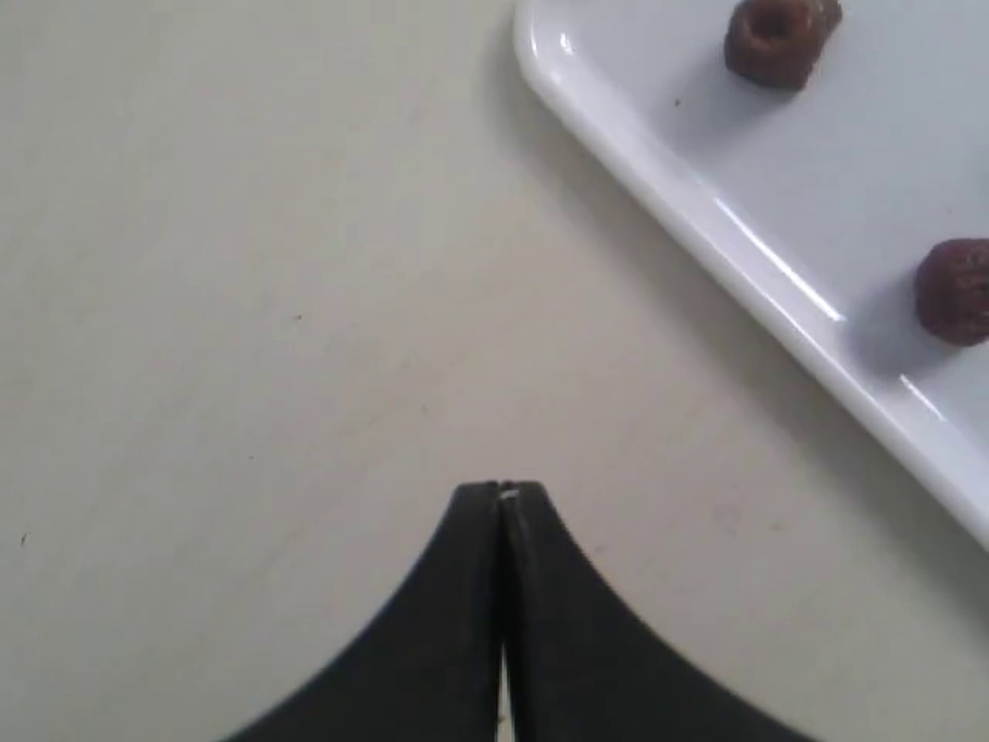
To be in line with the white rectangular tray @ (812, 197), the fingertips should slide 3.5 in to the right.
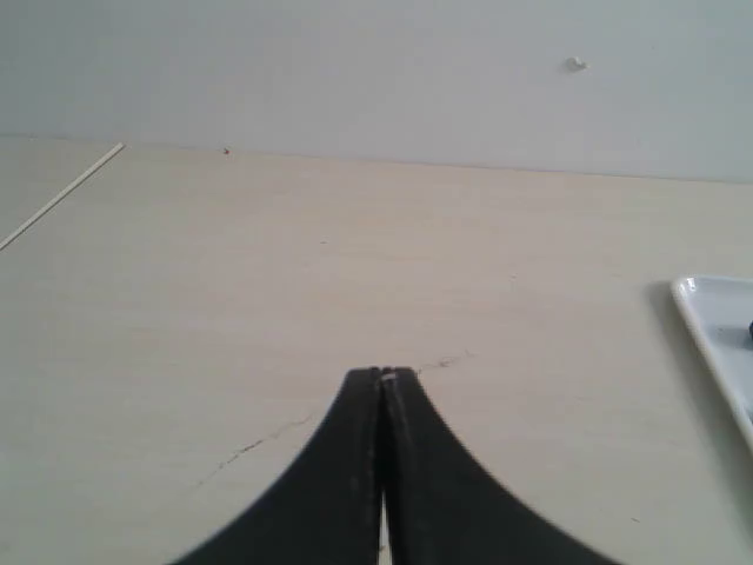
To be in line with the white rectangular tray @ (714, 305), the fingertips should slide 10.4 in to the right.
